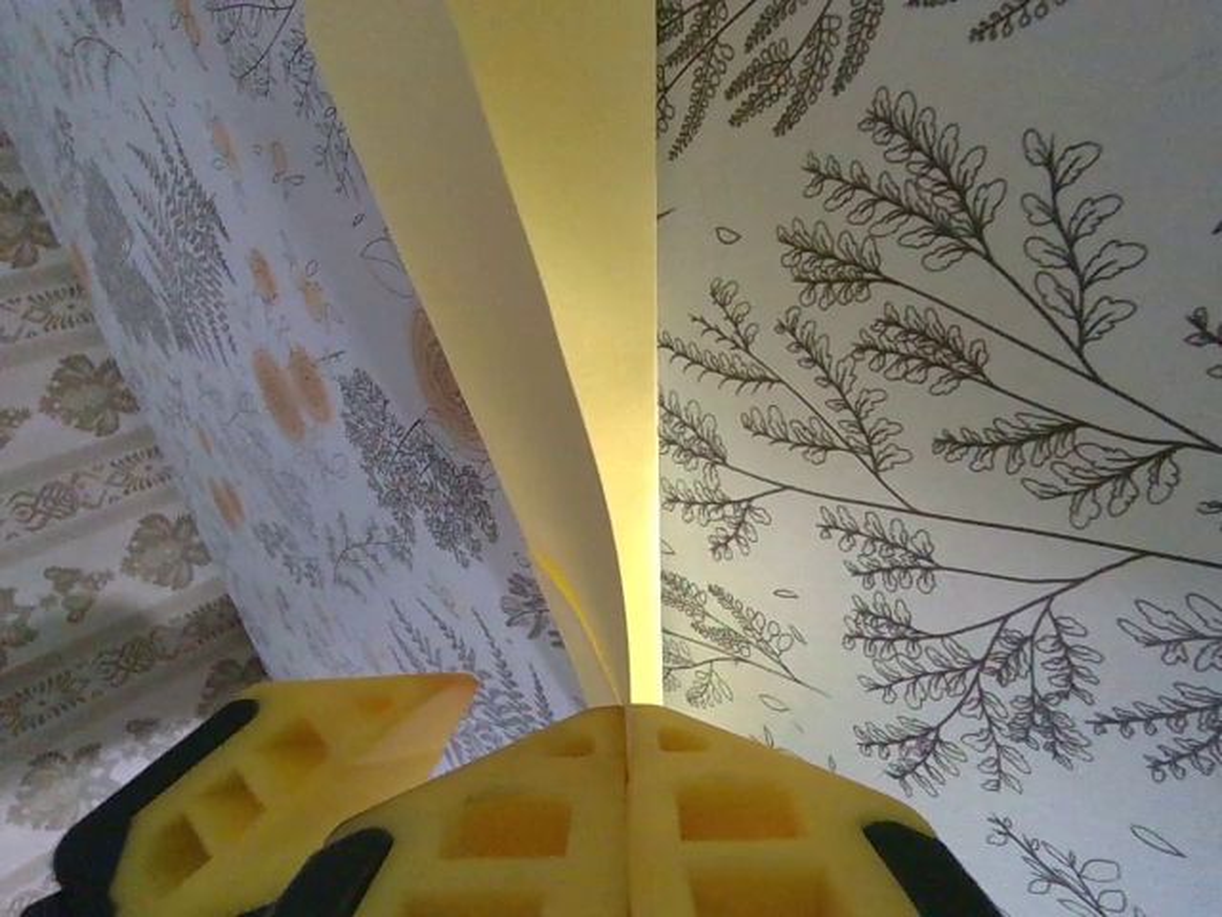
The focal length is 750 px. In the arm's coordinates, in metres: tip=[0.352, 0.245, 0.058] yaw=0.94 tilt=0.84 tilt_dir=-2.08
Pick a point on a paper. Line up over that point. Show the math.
Paper: pixel (499, 119)
Spot straight below the gripper: (831, 582)
Error right in the picture ≈ -0.052 m
Error up in the picture ≈ 0.066 m
Picture right, in the arm's axes = (cos(yaw), sin(yaw)) = (cos(0.94), sin(0.94)) = (0.590, 0.808)
Picture up, in the arm's axes = (-sin(yaw), cos(yaw)) = (-0.808, 0.590)
Move = error right × picture right + error up × picture up = -0.052 × (0.590, 0.808) + 0.066 × (-0.808, 0.590) = (-0.084, -0.003) m
New position = tip + move = (0.352, 0.245) + (-0.084, -0.003) = (0.268, 0.242) m
Length of the move = √((-0.084)² + (-0.003)²) = 0.084 m
Lined up before moving (within 0.02 m)? 0.084 ≥ 0.02, so no
